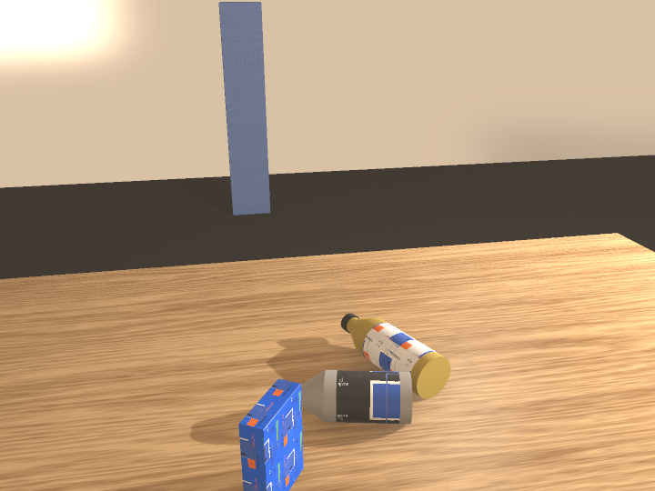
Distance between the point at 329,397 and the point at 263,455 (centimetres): 16.6
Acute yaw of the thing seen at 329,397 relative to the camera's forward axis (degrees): 87
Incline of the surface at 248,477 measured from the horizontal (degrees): 90
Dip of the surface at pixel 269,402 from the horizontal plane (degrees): 0
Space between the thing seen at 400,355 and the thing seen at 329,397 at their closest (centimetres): 0.7
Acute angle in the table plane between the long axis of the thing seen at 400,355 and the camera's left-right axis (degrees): 56
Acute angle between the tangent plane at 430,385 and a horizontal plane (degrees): 90
